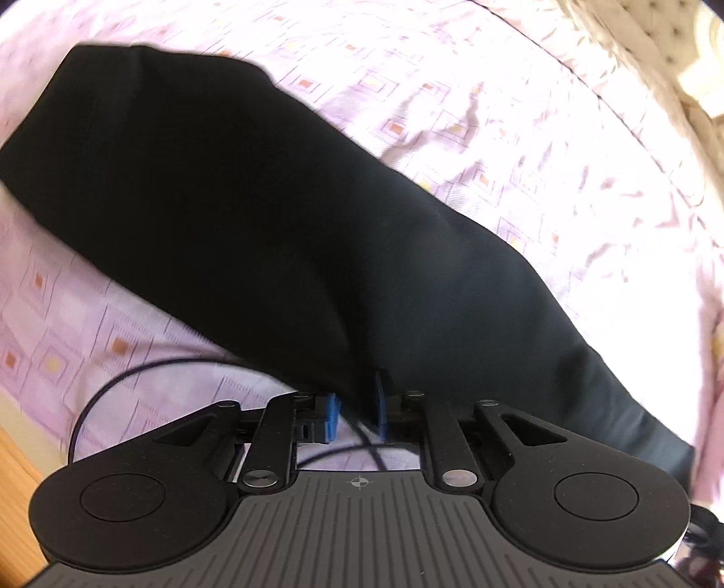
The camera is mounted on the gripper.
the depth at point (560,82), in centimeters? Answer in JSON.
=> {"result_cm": 38.4}
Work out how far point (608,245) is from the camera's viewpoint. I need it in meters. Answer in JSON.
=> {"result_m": 0.294}
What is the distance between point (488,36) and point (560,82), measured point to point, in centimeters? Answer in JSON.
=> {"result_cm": 14.2}
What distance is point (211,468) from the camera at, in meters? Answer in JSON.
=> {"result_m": 0.063}
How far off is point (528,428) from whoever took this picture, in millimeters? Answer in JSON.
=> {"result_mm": 77}
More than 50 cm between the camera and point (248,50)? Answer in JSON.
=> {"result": false}
